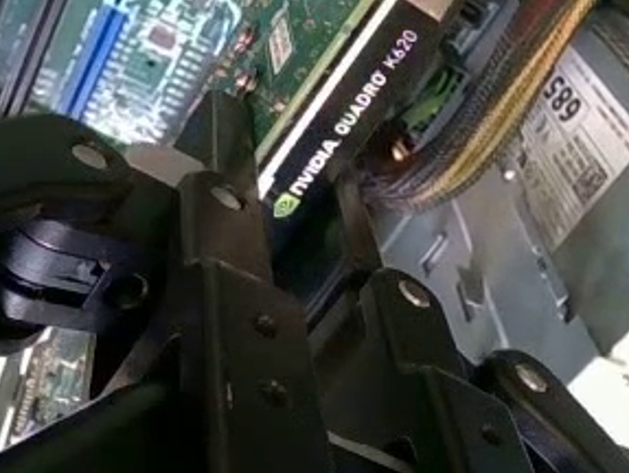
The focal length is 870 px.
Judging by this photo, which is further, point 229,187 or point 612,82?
point 612,82

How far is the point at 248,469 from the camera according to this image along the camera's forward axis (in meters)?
0.072

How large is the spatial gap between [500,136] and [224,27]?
0.111 metres

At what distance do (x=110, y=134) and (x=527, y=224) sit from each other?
15.8 centimetres

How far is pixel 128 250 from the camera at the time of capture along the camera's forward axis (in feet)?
0.347

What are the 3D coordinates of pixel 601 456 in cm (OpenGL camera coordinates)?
(3.5, -2.7, -11.2)

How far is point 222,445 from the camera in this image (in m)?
0.074

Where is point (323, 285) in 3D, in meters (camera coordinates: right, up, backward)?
(0.001, -0.007, -0.130)

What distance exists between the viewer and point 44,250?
9.8 centimetres

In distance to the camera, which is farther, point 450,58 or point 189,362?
point 450,58

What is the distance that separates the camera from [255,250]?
0.109m

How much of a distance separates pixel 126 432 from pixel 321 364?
0.049 metres

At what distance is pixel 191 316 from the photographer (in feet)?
0.300

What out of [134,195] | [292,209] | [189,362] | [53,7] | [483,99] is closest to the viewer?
[189,362]

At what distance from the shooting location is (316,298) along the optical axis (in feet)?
0.426

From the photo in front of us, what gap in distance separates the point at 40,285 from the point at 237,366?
3.2cm

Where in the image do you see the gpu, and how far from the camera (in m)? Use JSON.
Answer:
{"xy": [358, 58], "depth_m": 0.125}

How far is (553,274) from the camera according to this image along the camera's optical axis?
228mm
